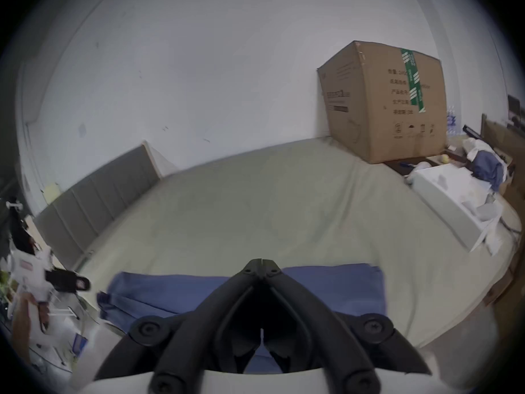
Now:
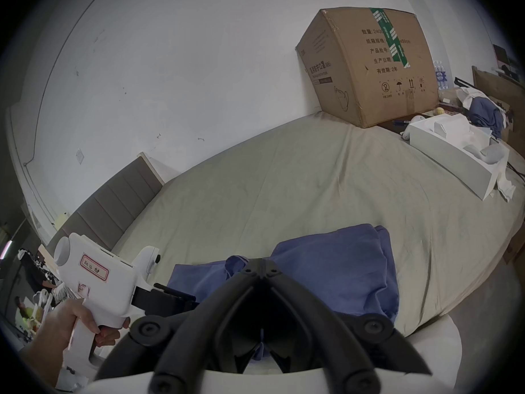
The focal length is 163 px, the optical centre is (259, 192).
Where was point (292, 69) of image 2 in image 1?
[309, 90]
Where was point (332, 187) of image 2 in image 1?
[336, 221]
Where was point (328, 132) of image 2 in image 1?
[335, 161]
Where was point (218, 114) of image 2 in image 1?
[229, 119]
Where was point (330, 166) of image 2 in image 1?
[336, 198]
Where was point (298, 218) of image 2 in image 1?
[301, 246]
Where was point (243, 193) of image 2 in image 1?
[247, 208]
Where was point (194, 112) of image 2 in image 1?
[205, 112]
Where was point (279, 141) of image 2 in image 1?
[285, 160]
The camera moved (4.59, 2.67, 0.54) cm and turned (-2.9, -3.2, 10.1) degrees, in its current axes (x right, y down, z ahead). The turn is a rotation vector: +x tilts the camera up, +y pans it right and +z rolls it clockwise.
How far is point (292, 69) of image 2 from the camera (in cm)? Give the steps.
Match in image 1: (309, 90)
Lens distortion: too large to triangulate
Depth ≈ 89.4 cm
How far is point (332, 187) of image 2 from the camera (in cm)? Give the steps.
Match in image 1: (336, 221)
Lens distortion: too large to triangulate
Depth ≈ 34.3 cm
